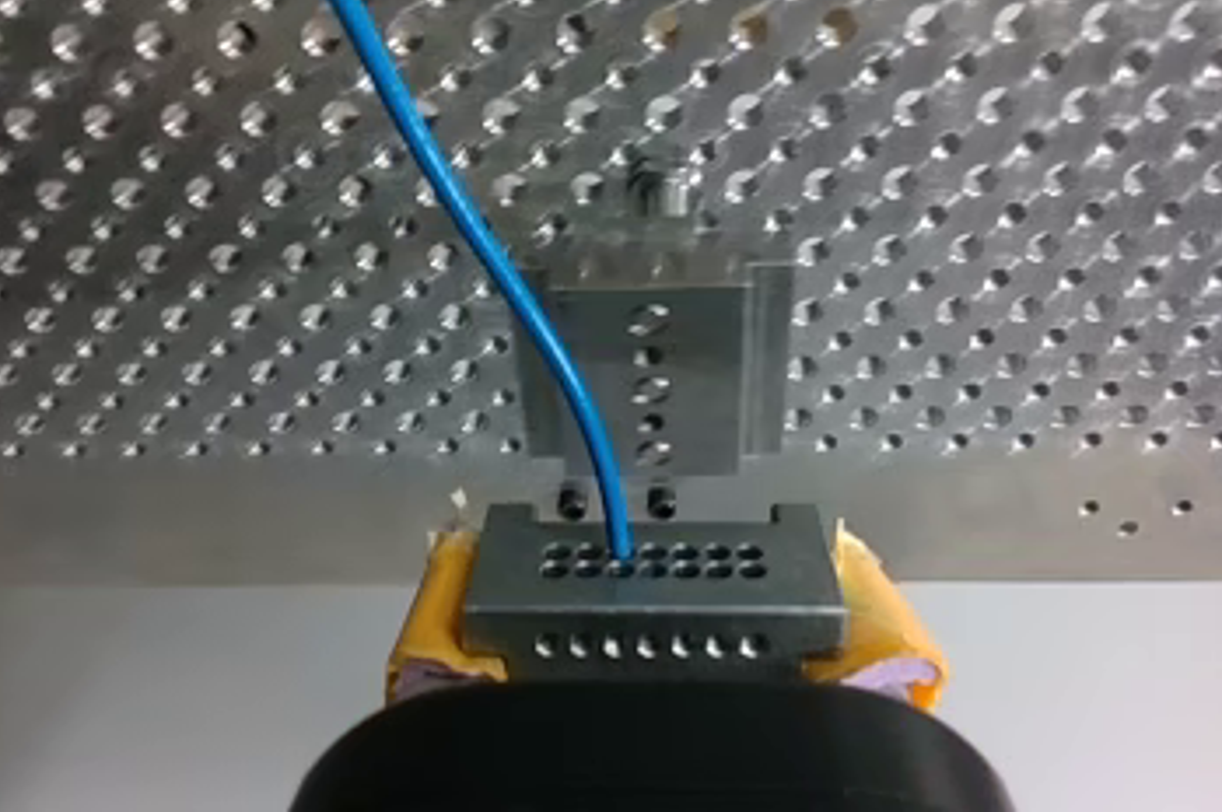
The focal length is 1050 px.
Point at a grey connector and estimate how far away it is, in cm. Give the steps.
Pixel: (656, 586)
Endpoints: (463, 591), (842, 591)
Span in the image = 842 - 463 = 379 px
Real span ≈ 4.1 cm
Depth = focal length × real span / span in the image = 1050 × 4.1 / 379 = 11.4 cm
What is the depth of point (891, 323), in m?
0.302
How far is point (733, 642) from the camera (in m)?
0.112
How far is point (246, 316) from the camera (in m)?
0.305
